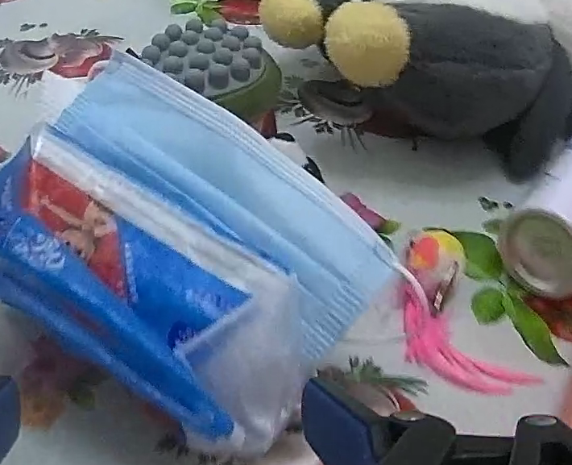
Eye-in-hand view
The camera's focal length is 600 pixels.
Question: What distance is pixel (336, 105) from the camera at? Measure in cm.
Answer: Its depth is about 43.8 cm.

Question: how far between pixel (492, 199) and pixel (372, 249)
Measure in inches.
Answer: Just about 7.3 in.

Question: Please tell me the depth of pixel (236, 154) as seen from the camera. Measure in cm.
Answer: I'd say 25.1 cm.

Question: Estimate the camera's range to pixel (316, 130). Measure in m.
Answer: Around 0.415 m.

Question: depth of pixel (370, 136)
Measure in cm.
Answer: I'd say 41.7 cm.

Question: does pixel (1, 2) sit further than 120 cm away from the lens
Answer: no

